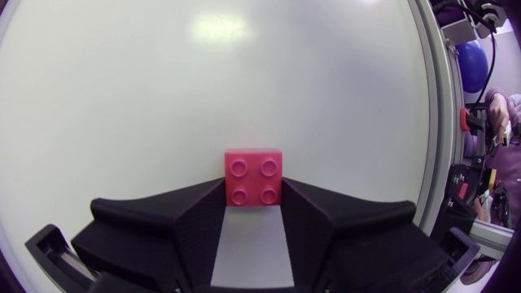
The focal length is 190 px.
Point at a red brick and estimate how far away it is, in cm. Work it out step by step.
Position in the image: (254, 177)
Edge pixels: (225, 177), (281, 177)
Span in pixels = 281 - 225 = 56 px
Actual span ~ 3.1 cm
Depth = focal length * actual span / span in pixels = 190 * 3.1 / 56 = 10.5 cm
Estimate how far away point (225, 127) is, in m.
0.115
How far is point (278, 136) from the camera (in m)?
0.120
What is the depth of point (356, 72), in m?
0.130
